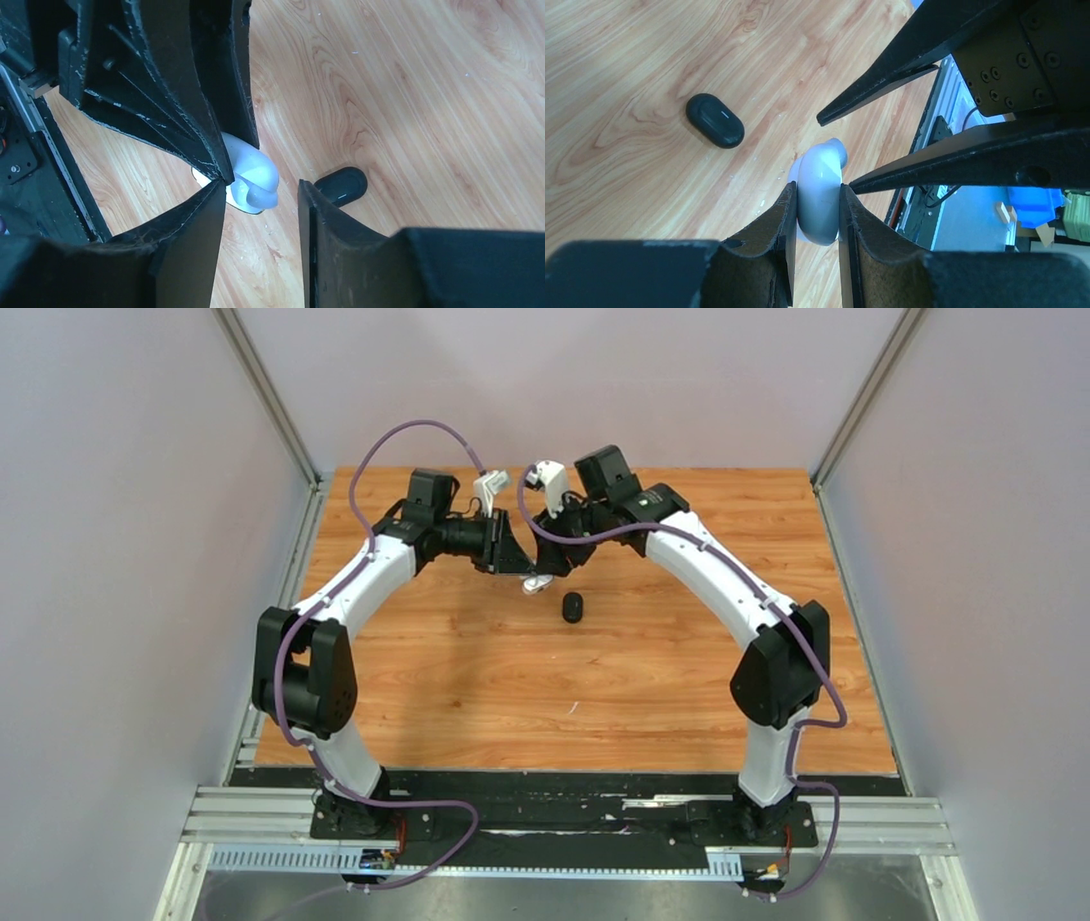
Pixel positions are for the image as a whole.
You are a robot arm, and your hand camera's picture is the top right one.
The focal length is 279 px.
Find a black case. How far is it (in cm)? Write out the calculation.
Location: (715, 119)
Edge pixels: (691, 97), (739, 144)
Apparent span = sqrt((739 - 691)^2 + (144 - 97)^2) = 67 px
True span: about 6.6 cm
Depth = focal length * true span / apparent span = 279 * 6.6 / 67 = 27.5 cm
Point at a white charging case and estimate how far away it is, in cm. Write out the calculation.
Location: (821, 193)
Edge pixels: (808, 241), (821, 143)
Apparent span = sqrt((821 - 808)^2 + (241 - 143)^2) = 99 px
True span: about 4.9 cm
Depth = focal length * true span / apparent span = 279 * 4.9 / 99 = 13.8 cm
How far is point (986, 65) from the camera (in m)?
0.125
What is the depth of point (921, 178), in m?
0.118
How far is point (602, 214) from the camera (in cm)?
23.6
